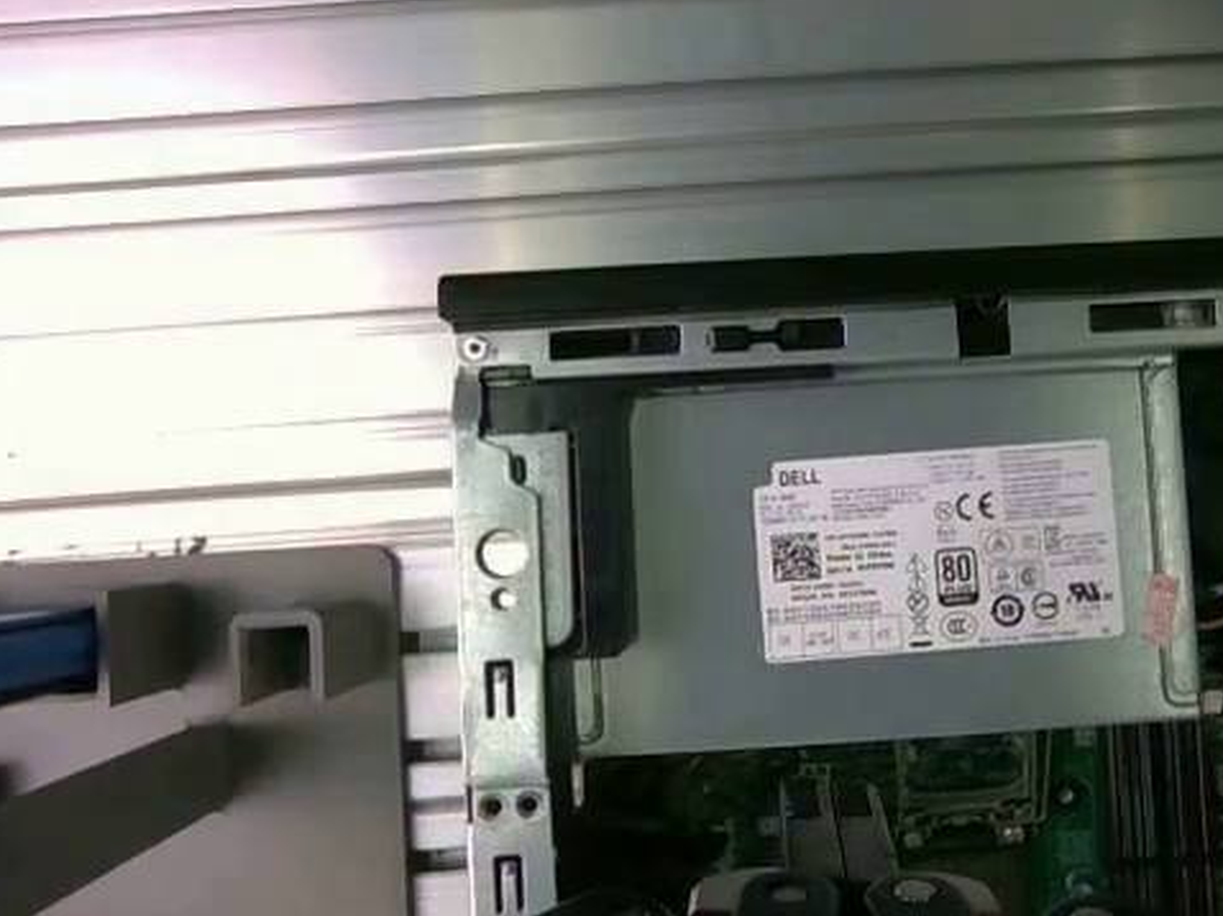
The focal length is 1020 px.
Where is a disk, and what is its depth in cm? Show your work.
Pixel: (8, 658)
Edge pixels: (19, 612), (25, 696)
Span in the image = √((25 - 19)² + (696 - 612)²) = 84 px
Physical span ≈ 2.5 cm
Distance from the camera = focal length × physical span / span in the image = 1020 × 2.5 / 84 = 30.4 cm
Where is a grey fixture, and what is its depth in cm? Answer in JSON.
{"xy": [331, 889], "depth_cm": 35.8}
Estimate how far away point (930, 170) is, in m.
0.384
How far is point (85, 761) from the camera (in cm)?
35.5
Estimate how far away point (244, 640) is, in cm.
32.5
